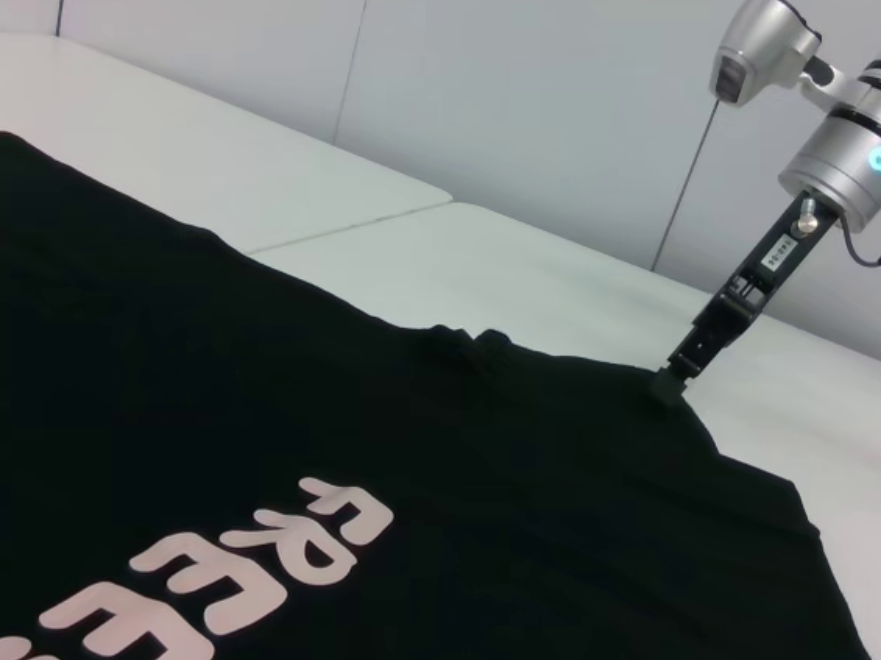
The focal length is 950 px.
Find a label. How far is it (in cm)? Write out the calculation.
Pixel: (786, 242)
Endpoints: (768, 266), (791, 237)
Size in pixels = sqrt((791 - 768)^2 + (266 - 237)^2) = 37 px
Actual size ≈ 1.9 cm
Distance from the camera = focal length * actual size / size in pixels = 950 * 1.9 / 37 = 48.8 cm
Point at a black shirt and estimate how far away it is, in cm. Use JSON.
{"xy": [484, 504], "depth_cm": 40.8}
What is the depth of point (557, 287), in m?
0.725
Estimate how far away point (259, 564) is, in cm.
33.8
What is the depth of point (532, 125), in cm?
86.3
